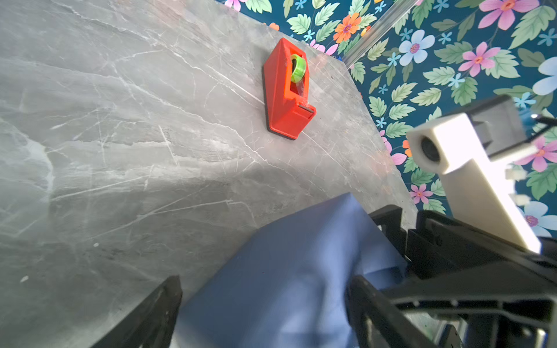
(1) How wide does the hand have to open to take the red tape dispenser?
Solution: about 79 millimeters
